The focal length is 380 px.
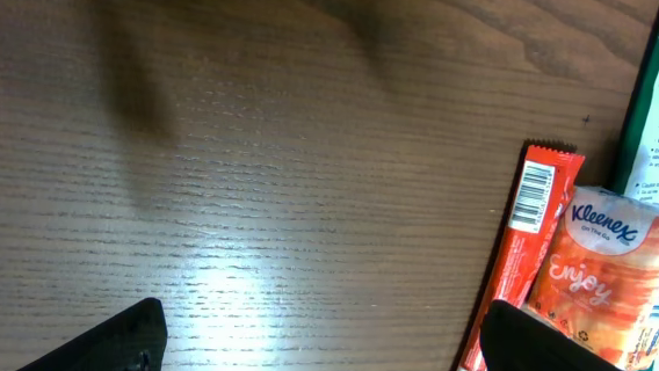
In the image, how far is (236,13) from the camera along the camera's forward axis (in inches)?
5.06

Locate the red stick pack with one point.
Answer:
[527, 245]

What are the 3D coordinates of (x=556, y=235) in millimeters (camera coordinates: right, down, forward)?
(113, 25, 189)

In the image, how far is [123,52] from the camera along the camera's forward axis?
122 millimetres

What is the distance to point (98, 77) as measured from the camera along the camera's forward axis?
122mm

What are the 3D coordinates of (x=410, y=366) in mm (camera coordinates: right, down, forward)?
(43, 98, 203)

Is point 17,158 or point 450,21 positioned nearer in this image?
point 17,158

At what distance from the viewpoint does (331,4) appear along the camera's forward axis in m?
0.14

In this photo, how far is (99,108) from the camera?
12.5 cm

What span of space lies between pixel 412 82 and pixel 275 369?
0.14m

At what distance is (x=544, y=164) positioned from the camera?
0.588 ft

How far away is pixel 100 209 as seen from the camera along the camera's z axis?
0.14 m

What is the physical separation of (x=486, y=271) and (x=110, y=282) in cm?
17.6

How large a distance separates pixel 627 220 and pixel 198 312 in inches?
7.48

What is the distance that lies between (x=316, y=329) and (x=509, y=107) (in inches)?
5.37

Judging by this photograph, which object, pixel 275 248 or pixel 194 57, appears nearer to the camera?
pixel 194 57

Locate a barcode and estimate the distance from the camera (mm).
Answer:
(537, 193), 181 mm

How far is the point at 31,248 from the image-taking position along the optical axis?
0.433 feet

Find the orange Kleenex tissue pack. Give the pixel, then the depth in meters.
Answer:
(596,269), 0.174 meters

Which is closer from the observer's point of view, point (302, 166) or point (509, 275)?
point (302, 166)
